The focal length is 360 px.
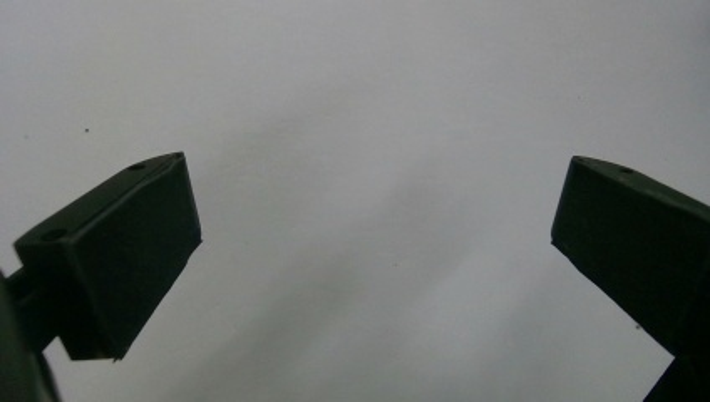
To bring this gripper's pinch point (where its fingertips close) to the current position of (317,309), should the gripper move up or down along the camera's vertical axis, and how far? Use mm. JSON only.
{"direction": "down", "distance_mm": 50}

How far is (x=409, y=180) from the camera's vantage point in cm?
17.8

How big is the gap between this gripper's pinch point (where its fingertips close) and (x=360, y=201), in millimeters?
65

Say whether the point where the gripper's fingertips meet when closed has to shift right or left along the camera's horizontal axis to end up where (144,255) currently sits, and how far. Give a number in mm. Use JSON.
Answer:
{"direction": "left", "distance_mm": 46}

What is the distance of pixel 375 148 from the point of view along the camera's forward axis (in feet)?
0.607

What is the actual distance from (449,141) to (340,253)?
3.22 inches

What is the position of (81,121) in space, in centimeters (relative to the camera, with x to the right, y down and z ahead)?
(-14.1, -4.1, 18.5)

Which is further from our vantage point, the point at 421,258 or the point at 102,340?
the point at 421,258

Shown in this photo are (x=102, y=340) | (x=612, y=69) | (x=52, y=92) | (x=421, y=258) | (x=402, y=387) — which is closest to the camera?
(x=102, y=340)

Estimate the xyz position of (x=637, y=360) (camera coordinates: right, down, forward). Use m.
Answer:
(0.116, 0.065, 0.148)

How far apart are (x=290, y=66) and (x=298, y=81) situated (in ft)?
0.040

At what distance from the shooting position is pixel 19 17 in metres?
0.213

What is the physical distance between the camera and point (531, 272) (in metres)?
0.162

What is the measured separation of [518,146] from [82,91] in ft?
0.764

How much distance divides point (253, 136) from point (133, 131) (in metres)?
0.061

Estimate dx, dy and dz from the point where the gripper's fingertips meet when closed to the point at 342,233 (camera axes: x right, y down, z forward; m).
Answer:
(-0.011, 0.019, 0.058)

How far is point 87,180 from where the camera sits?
171mm

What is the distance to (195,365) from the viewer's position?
14.1 cm

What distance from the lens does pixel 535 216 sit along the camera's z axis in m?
0.173

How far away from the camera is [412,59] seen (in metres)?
0.211

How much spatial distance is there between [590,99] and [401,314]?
163 millimetres

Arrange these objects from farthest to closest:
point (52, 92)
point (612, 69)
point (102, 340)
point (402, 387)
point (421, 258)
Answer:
point (612, 69) → point (52, 92) → point (421, 258) → point (402, 387) → point (102, 340)

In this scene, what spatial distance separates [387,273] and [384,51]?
0.131 meters

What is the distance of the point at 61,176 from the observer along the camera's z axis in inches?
6.76

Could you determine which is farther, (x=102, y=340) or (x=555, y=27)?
(x=555, y=27)

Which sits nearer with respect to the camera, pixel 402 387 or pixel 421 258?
pixel 402 387

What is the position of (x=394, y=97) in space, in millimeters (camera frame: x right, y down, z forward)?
(21, -57, 199)
